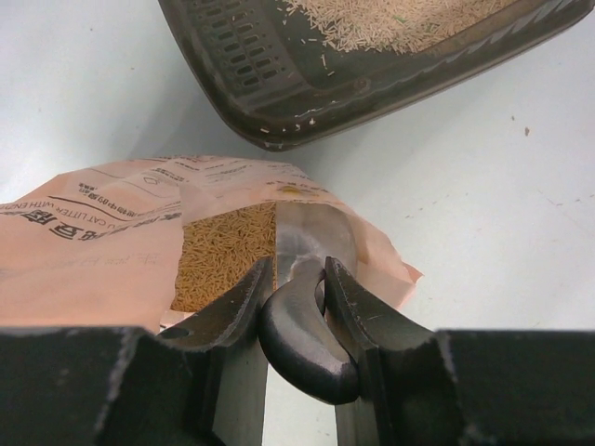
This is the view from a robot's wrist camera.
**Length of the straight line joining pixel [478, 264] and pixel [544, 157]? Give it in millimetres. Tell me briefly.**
Between pixel [478, 264] and pixel [544, 157], the distance is 126 millimetres.

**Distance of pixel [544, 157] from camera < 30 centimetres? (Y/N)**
N

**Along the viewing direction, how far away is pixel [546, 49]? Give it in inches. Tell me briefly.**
Relative to the camera, pixel [546, 49] sits at a depth of 14.0 inches.

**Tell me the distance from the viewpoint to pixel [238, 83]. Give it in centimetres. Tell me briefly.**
The z-distance from the camera to pixel [238, 83] is 28.0 centimetres.

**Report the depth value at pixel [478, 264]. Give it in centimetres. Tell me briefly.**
Pixel [478, 264] lies at roughly 37.3 centimetres from the camera.

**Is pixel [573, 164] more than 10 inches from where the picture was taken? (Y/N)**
Y

